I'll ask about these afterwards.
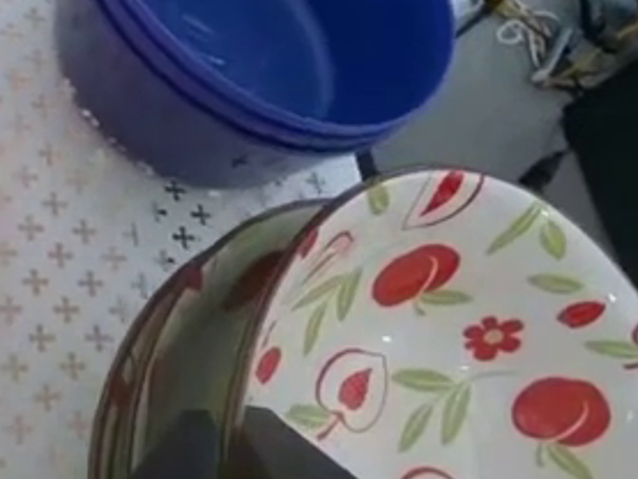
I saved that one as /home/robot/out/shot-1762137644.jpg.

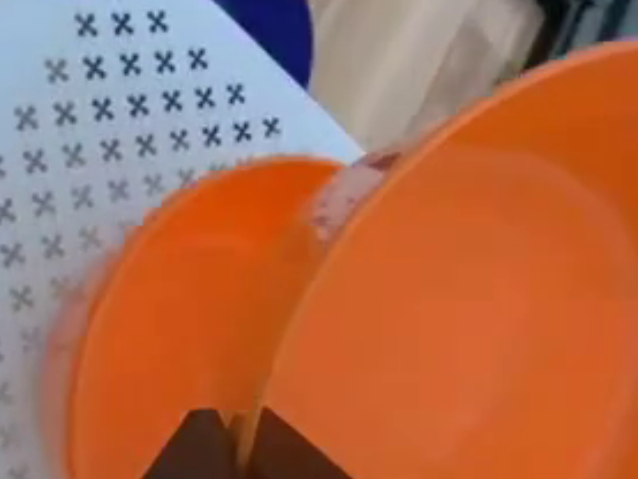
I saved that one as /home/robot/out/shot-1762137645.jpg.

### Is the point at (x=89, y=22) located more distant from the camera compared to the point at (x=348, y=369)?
Yes

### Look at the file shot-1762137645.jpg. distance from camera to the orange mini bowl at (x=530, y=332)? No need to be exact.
16 centimeters

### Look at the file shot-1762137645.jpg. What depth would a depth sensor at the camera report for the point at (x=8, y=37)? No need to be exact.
18 centimeters

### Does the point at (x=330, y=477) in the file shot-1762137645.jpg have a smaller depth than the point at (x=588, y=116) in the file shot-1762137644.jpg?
Yes

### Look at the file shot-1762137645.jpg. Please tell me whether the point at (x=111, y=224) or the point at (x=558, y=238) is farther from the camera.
The point at (x=111, y=224)

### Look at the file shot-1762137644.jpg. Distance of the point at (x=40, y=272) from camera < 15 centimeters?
No

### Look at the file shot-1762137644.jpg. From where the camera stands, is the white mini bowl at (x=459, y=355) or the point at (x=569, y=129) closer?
The white mini bowl at (x=459, y=355)

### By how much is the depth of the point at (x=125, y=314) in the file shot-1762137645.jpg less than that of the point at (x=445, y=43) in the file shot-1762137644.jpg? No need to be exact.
5 centimeters

